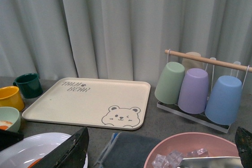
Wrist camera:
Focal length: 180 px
So is the rack at (210, 61) left of the fingers, or right of them?
Right.

After a 80 centimetres push forward along its pointing axis, is the end effector still shy of the rack at (210, 61)? Yes or no?
No.

